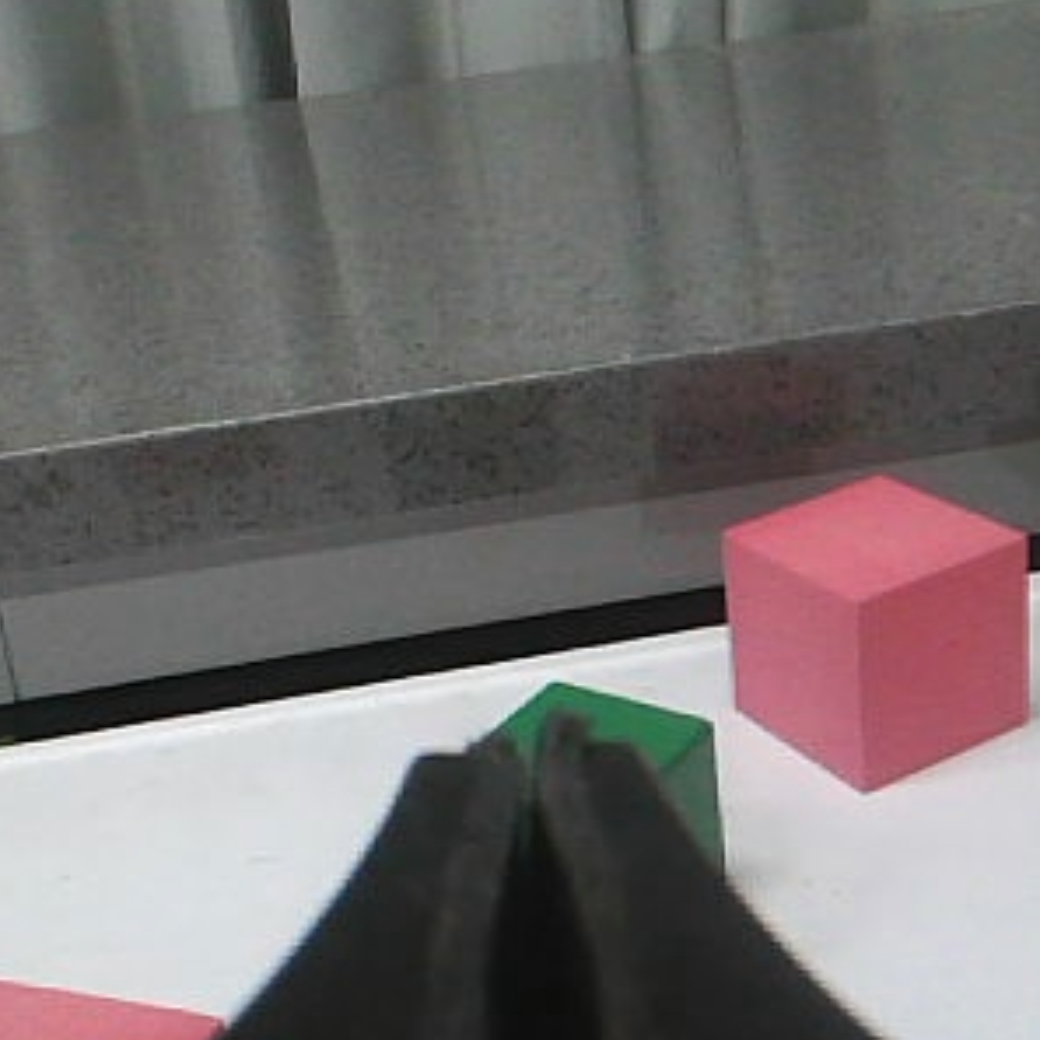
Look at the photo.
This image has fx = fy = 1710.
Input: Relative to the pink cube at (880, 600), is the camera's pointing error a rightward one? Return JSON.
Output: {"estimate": "no"}
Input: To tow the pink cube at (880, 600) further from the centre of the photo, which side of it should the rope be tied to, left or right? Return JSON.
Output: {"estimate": "right"}
